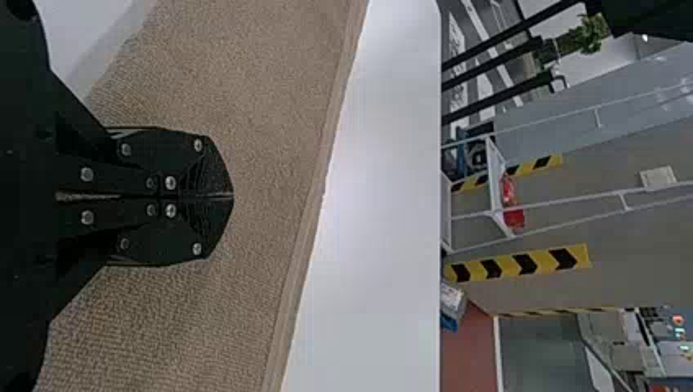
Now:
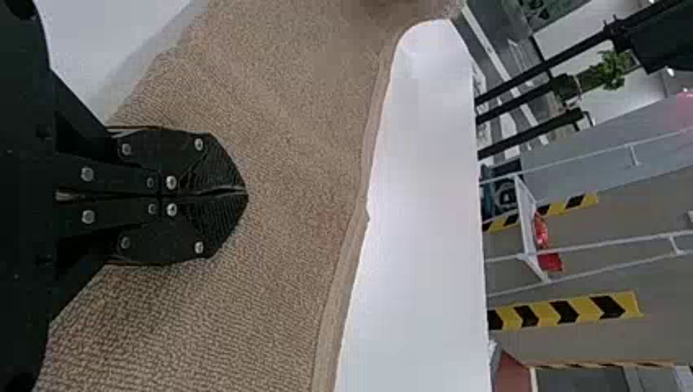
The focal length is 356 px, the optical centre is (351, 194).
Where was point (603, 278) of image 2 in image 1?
[561, 233]
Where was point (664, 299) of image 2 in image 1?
[611, 251]
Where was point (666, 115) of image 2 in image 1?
[630, 79]
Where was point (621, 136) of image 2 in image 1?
[589, 99]
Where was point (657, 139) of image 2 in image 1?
[620, 103]
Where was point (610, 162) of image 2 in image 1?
[576, 124]
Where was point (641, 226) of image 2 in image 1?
[598, 185]
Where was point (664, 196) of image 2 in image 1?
[621, 157]
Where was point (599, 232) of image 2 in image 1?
[560, 191]
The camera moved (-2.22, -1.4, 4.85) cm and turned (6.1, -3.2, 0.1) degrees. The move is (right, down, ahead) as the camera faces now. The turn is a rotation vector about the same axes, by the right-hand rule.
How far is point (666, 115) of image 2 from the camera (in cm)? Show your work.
Match in image 1: (630, 79)
Lens distortion: small
Corrected for the turn = (630, 79) rotated by (-6.1, 3.2, -0.1) degrees = (655, 115)
Shift in x = 655 − 666 = -11 px
Pixels from centre = 655 − 351 = 304 px
Depth = (focal length × move right − pixels from centre × move ahead) ÷ shift = (356 × (-2.22) − 304 × 4.85) ÷ (-11) = (-790.32 − 1474.4) ÷ (-11) = -2264.72 ÷ (-11) = 205.9 cm
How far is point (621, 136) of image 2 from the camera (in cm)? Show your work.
Match in image 1: (589, 99)
Lens distortion: small
Corrected for the turn = (589, 99) rotated by (-6.1, 3.2, -0.1) degrees = (613, 135)
Shift in x = 613 − 621 = -8 px, too small to triangulate
Depth by eye ≈ 212.3 cm
